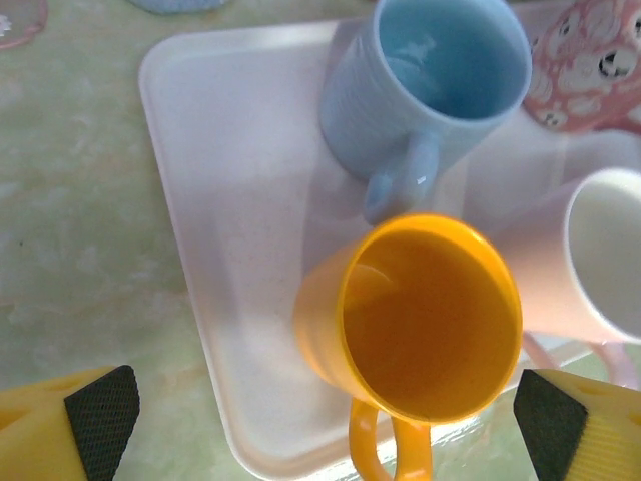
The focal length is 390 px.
1. For a loop over y counting down from height-1 in top-left-origin pixel coordinates, which is reached first, the yellow cup at (408,316) or the light blue glazed cup at (433,72)?
the yellow cup
2. Swiping the light blue glazed cup at (433,72) away from the gripper: right or left, from the camera's view?
right
3. From the camera's point of view, which way should the gripper move to reach the yellow cup at (408,316), left or right?
right
